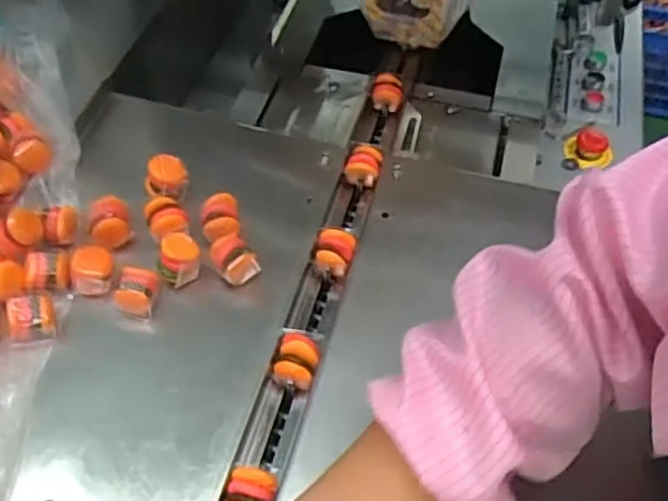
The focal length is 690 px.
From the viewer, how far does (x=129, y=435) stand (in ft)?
1.485

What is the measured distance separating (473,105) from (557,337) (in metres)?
0.418

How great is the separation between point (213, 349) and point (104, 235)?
125 mm

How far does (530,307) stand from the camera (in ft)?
1.125

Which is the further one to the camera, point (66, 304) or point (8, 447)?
point (66, 304)

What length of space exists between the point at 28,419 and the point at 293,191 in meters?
0.488

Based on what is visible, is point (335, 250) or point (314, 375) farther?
point (335, 250)

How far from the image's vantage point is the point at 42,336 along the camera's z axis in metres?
0.485

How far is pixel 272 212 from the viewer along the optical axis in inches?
35.90

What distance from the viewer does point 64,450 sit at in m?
0.442

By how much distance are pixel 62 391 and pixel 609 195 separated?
1.195 feet

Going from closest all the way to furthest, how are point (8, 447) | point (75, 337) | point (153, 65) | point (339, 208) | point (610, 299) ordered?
point (610, 299) → point (8, 447) → point (75, 337) → point (339, 208) → point (153, 65)

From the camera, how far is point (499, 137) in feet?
2.195

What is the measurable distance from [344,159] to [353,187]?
0.027 meters

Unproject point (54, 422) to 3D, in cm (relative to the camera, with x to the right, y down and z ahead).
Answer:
(-18.2, 11.3, 45.3)

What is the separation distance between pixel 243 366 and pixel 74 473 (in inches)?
5.03

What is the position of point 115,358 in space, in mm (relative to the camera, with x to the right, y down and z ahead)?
(-154, 76, 490)

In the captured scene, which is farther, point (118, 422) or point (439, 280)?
point (439, 280)

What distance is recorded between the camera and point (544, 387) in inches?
13.03

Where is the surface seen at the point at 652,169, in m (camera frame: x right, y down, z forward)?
(0.151, -0.038, 0.328)

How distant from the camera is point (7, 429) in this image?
449mm

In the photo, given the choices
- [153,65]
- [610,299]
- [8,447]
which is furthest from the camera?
[153,65]

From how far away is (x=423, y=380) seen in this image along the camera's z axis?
1.127 feet
